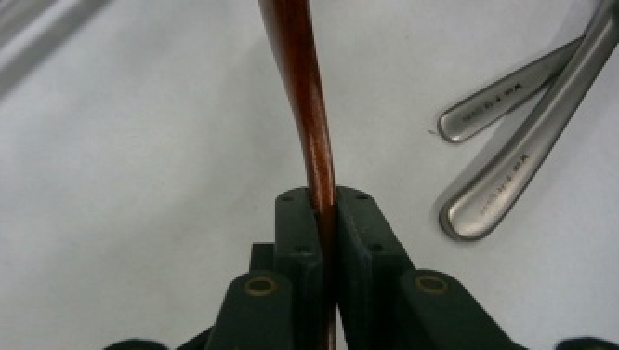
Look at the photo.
[INFO] closer one (the point at 381,311, the point at 328,211): The point at 381,311.
[INFO] which nearer the thin handle at 303,62 vs the point at 242,120: The thin handle at 303,62.
[INFO] range to the point at 528,289: 0.147 meters.
[INFO] the point at 242,120 ↔ the thin handle at 303,62 distance: 0.059 meters.
